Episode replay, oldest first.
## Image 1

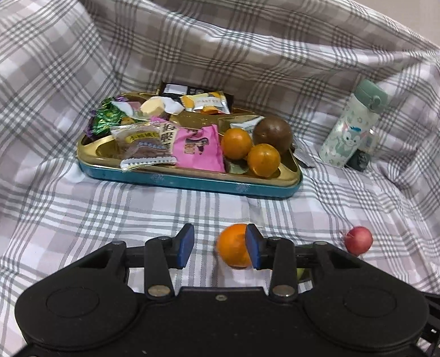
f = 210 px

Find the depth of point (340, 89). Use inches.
14.0 inches
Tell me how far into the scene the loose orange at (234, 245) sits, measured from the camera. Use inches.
6.9 inches
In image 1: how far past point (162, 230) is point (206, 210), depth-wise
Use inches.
1.2 inches
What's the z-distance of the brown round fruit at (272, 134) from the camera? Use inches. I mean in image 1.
10.9 inches
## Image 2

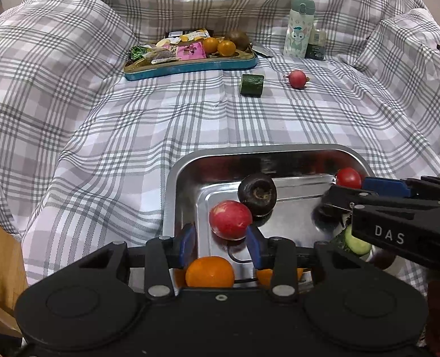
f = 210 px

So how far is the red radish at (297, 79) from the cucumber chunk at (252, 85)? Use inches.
3.8 inches
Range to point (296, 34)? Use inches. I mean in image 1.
12.0 inches
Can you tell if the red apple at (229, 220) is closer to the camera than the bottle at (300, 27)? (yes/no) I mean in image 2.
yes
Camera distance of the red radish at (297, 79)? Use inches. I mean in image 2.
13.6 inches
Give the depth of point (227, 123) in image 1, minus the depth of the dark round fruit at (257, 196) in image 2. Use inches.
4.3 inches
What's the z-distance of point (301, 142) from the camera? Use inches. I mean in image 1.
16.1 inches
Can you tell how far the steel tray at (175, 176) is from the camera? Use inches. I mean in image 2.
8.8 inches
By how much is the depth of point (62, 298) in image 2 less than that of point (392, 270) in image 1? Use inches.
6.2 inches
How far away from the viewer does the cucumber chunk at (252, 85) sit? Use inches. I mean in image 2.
12.8 inches
